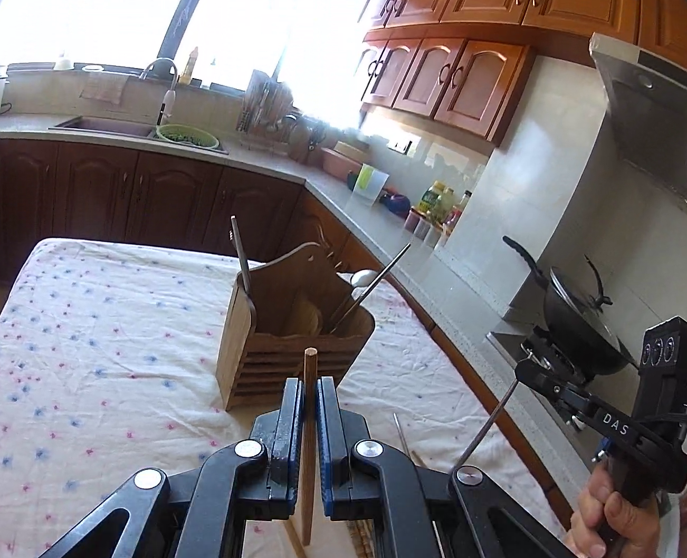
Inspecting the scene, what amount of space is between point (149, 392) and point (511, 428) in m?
0.59

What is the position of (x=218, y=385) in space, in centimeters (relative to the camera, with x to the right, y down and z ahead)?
(-14.7, 12.5, 35.0)

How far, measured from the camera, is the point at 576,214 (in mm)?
762

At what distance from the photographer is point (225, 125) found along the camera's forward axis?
1537 mm

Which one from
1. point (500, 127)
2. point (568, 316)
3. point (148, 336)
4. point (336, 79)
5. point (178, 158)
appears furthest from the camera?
point (336, 79)

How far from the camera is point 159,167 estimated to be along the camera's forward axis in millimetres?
1073

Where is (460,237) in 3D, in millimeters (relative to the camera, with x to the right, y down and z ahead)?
(409, -147, 1078)

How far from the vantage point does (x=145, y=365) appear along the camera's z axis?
0.32 m

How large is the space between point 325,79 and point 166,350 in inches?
78.91

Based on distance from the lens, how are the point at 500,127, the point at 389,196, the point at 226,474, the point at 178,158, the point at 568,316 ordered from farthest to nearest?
the point at 389,196
the point at 178,158
the point at 500,127
the point at 568,316
the point at 226,474

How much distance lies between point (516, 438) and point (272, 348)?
49.5cm

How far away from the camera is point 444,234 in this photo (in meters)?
1.17

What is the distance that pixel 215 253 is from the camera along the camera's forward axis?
54.97 inches

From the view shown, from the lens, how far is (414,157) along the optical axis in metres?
1.64

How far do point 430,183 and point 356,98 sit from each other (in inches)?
25.78

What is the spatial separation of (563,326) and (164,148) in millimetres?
1398

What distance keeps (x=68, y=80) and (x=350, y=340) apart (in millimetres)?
1902

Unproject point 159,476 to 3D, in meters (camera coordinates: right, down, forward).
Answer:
(-0.039, 0.043, 0.053)

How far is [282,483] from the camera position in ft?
0.21

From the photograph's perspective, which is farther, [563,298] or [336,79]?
[336,79]

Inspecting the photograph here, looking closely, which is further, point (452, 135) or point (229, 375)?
point (452, 135)

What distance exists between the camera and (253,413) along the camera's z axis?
338 mm

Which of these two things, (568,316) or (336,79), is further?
(336,79)
